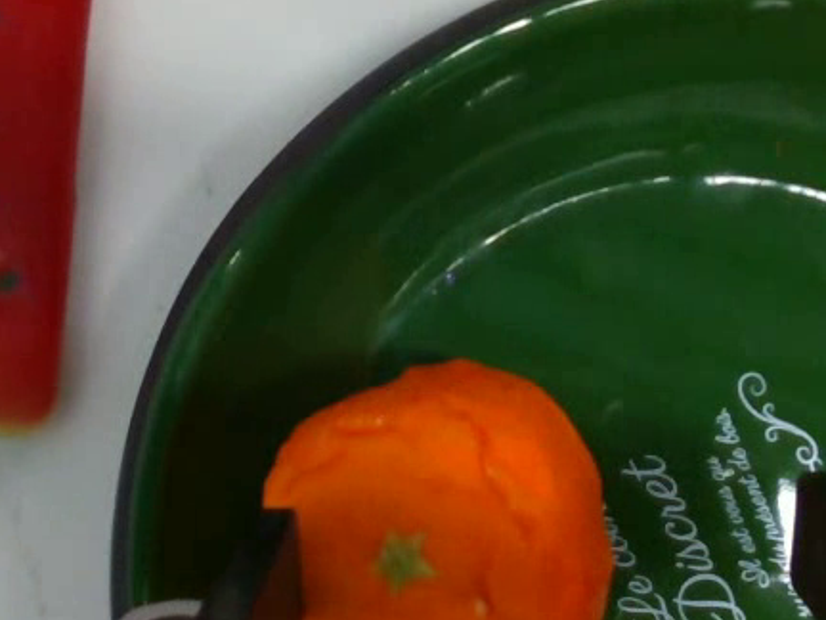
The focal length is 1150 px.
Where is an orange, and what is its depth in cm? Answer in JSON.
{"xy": [438, 532], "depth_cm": 18.0}
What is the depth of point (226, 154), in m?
0.236
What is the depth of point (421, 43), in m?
0.207
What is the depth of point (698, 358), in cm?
22.8
